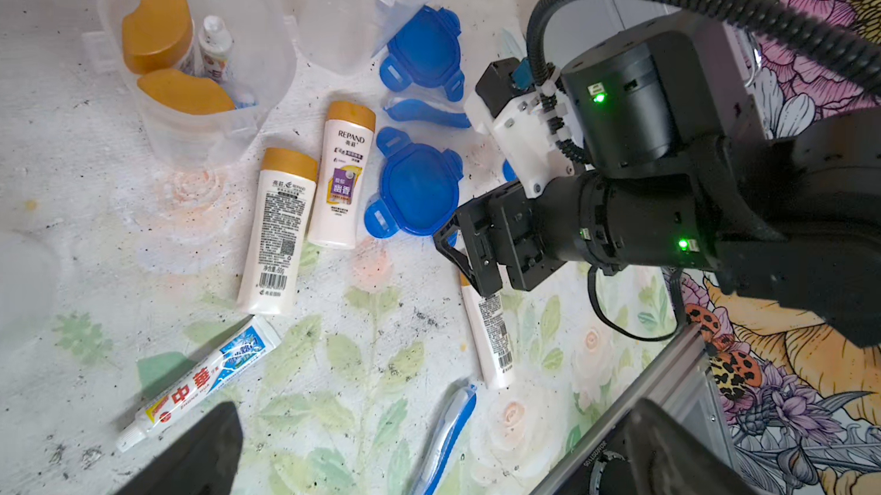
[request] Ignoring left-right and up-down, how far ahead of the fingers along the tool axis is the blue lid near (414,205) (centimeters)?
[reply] 26.8 centimeters
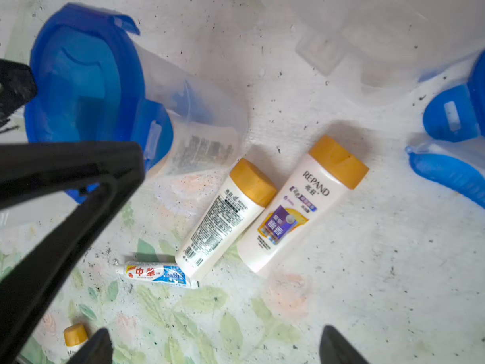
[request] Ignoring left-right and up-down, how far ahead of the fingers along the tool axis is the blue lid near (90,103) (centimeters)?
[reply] 6.6 centimeters
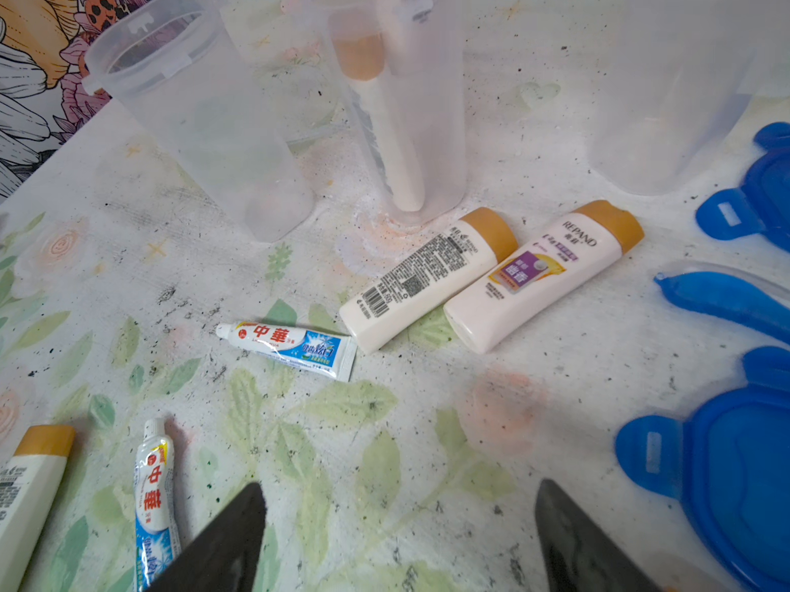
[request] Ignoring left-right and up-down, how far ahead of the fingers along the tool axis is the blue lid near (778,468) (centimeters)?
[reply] 4.1 centimeters
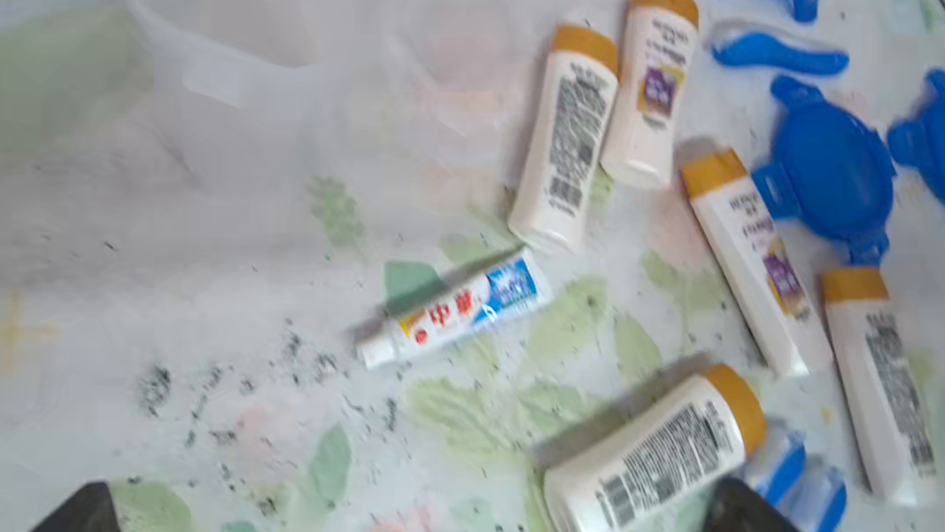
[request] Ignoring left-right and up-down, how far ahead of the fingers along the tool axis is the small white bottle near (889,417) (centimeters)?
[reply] 17.0 centimeters
